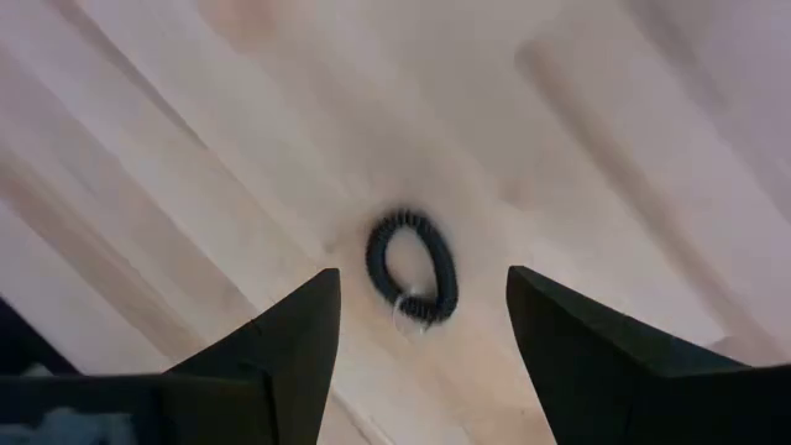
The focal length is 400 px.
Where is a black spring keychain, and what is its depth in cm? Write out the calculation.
Pixel: (429, 308)
Endpoints: (385, 215), (439, 322)
Size in pixels = √((439 − 385)² + (322 − 215)²) = 120 px
Physical size ≈ 5.8 cm
Distance from the camera = focal length × physical size ÷ size in pixels = 400 × 5.8 ÷ 120 = 19.3 cm
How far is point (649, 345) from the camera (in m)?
0.064
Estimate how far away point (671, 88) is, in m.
0.154
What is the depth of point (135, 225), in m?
0.221
